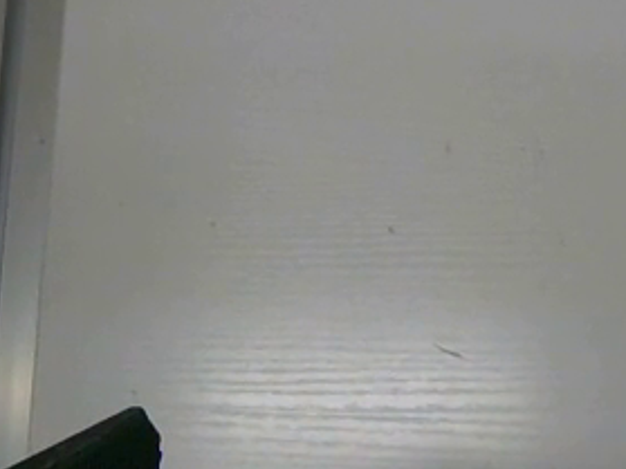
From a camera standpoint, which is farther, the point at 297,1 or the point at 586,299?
the point at 297,1

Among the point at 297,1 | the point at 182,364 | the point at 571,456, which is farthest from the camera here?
the point at 297,1

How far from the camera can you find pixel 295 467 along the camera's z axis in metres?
0.361

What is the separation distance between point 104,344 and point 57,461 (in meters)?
0.271

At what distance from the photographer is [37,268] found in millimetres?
399

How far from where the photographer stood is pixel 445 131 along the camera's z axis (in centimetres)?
38.9

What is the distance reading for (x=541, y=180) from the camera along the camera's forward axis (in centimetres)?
37.7

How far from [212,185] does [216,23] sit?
7.5 cm

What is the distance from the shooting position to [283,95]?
0.403 metres

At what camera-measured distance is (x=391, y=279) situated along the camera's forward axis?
1.231 feet

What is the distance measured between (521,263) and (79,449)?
274mm

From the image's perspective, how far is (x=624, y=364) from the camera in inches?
13.87

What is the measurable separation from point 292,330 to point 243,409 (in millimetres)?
39

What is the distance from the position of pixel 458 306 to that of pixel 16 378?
18.9 centimetres

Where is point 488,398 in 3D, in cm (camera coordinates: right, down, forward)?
(7.3, 6.8, 35.7)

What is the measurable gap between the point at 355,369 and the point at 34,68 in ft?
0.655

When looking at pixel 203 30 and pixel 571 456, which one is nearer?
pixel 571 456

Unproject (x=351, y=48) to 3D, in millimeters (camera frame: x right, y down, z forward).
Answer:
(18, -82, 404)

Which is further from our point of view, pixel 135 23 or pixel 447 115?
pixel 135 23

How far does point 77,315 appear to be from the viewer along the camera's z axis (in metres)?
0.390

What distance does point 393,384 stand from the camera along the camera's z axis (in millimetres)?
364

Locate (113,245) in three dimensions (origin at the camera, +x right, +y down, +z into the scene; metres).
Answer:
(-0.084, 0.006, 0.396)

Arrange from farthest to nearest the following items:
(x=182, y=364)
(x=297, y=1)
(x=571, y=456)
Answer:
(x=297, y=1), (x=182, y=364), (x=571, y=456)
